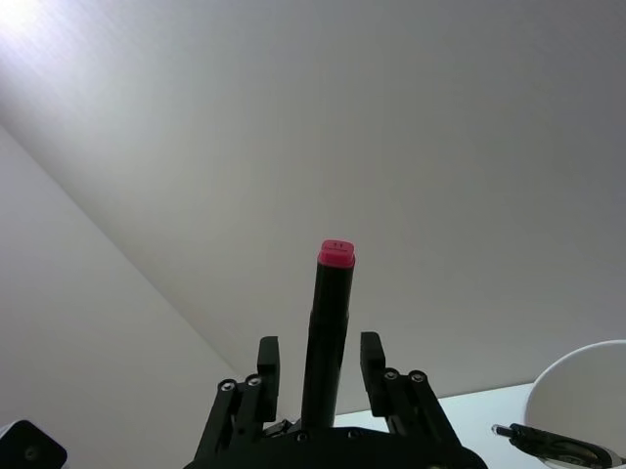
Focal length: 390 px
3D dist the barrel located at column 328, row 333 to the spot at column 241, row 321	0.622m
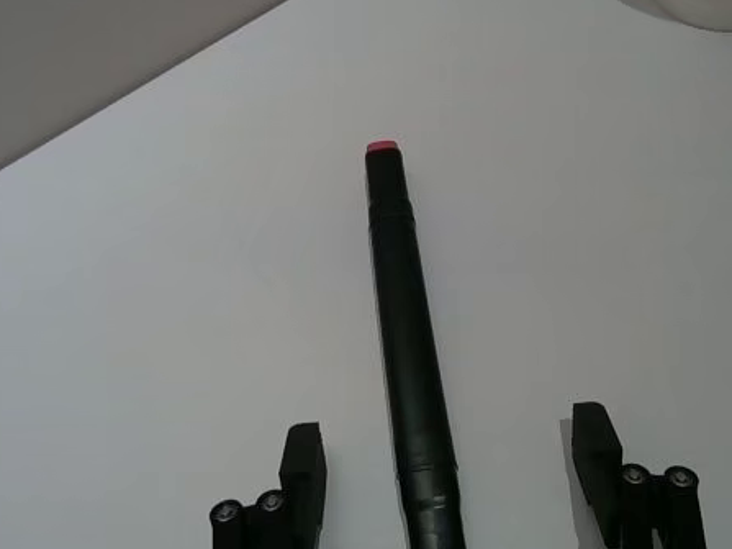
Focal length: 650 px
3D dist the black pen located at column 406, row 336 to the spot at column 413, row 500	0.043m
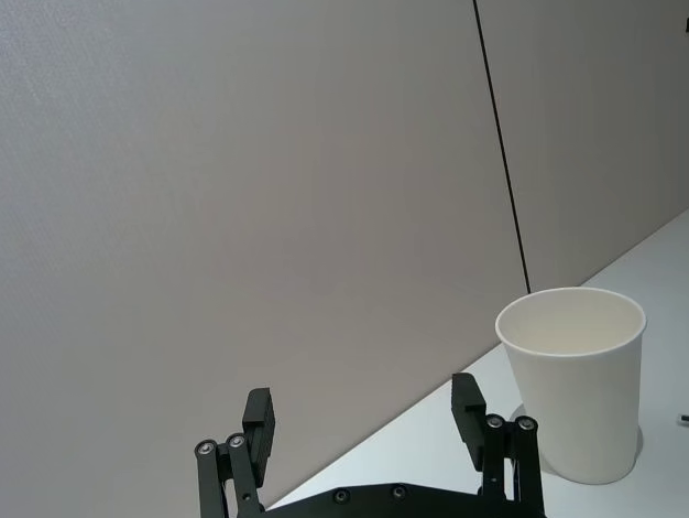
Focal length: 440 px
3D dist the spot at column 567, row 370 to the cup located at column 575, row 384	0.011m
